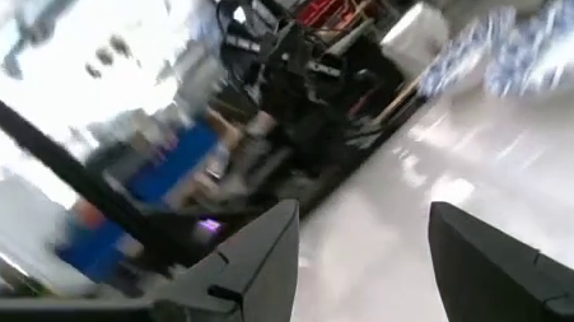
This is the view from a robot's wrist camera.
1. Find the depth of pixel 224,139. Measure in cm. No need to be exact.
196
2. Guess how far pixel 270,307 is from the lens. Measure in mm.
75
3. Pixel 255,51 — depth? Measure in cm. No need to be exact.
60
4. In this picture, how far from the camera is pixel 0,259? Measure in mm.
2634
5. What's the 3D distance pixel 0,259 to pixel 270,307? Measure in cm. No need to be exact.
313
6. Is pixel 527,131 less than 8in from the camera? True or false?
false
